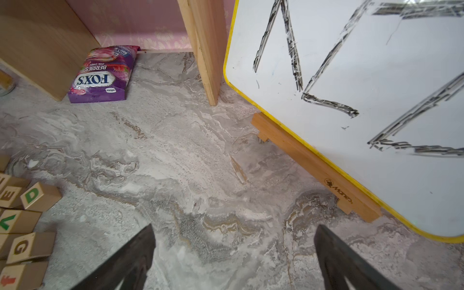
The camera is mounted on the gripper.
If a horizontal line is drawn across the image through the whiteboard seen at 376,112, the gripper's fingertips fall below it.
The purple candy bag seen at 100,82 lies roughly 44.4cm from the fingertips.
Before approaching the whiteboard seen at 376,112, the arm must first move 14.7cm right and 3.9cm up.
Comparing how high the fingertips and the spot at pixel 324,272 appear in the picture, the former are higher.
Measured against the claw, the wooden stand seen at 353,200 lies right.
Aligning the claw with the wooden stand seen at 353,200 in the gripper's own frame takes 14.2cm right and 5.5cm down.
